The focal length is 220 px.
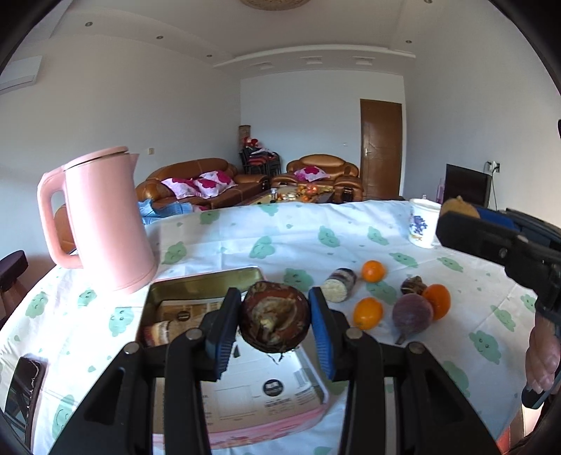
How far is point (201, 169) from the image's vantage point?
9.825 feet

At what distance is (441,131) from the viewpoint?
1.81 metres

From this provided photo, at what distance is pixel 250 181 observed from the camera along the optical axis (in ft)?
11.46

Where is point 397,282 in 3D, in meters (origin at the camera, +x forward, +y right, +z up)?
(0.299, 0.197, -0.070)

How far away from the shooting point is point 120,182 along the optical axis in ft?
0.83

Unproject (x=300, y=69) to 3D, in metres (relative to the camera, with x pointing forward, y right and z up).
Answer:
(3.419, 0.541, 3.553)

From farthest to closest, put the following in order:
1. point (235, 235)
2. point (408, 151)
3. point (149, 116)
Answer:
point (408, 151) → point (149, 116) → point (235, 235)

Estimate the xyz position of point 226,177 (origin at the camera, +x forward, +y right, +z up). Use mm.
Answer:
(3158, -742, 956)

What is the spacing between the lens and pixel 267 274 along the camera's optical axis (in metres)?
0.34

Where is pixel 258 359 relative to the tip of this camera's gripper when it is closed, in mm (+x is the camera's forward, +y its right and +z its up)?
(61, -16, -87)

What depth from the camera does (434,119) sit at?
6.406 ft

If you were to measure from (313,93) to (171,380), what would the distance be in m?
4.74

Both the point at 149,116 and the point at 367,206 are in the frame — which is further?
the point at 149,116

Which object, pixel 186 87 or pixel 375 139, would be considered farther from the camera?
pixel 375 139

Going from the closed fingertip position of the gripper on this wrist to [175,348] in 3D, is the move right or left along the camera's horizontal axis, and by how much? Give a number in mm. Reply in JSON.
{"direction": "left", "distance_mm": 37}

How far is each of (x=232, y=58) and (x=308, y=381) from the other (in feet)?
14.80

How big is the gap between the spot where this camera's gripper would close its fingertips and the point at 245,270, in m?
0.15

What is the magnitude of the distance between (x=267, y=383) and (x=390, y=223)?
46.7 cm

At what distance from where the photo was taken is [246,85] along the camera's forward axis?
154.14 inches

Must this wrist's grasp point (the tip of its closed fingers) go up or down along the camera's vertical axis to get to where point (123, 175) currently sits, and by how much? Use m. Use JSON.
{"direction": "up", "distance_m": 0.132}

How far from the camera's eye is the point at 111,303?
0.25 metres

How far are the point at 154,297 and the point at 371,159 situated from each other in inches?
175.33

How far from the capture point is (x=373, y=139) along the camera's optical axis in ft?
11.85

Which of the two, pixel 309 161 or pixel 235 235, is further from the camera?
pixel 309 161

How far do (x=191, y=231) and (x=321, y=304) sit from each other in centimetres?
38.2

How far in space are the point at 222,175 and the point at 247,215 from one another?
2.90 metres

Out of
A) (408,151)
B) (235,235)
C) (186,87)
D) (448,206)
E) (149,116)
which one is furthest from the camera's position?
(408,151)
